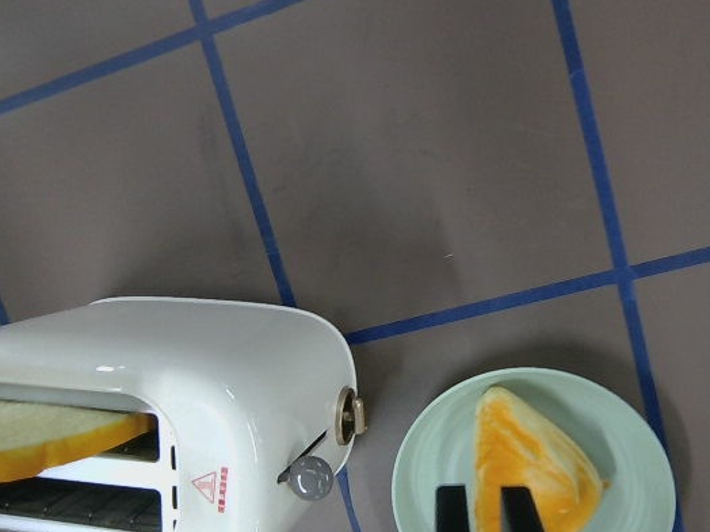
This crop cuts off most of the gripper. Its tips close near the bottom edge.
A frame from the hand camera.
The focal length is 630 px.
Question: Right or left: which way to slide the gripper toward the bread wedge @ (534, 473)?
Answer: right

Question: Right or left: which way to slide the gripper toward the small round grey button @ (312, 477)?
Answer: left

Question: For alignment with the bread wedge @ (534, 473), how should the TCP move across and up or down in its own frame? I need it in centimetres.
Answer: right: 5.3; down: 8.7

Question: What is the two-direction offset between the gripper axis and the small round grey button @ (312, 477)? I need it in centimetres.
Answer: left: 7.7; down: 5.5

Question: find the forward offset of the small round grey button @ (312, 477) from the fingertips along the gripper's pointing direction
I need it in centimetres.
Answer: 16.6

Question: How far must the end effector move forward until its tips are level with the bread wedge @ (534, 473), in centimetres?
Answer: 25.0

